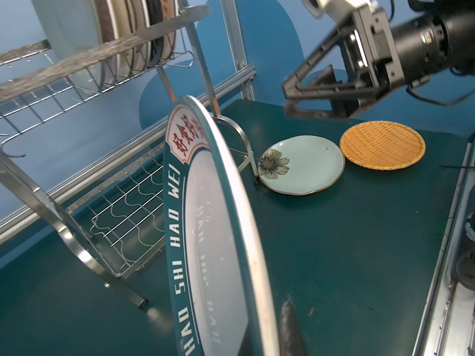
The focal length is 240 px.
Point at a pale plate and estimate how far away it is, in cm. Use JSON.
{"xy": [302, 164], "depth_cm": 56.2}
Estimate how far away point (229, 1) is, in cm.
72.2
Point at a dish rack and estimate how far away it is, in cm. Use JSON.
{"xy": [118, 239], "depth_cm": 48.1}
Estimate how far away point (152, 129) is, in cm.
62.7
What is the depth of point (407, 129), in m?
0.571
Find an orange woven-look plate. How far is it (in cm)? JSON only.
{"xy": [380, 145], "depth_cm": 56.3}
